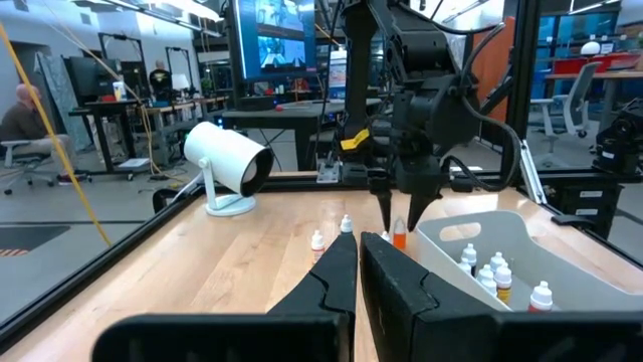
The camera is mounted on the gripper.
Between the surface at (74,105) and the surface at (66,320), which is at greater depth?
surface at (74,105)
Estimate the distance from the camera to the surface at (192,81). In feet, please. Number only.
13.9
Range to the surface at (114,81)? In feet, please. Number only.
11.3
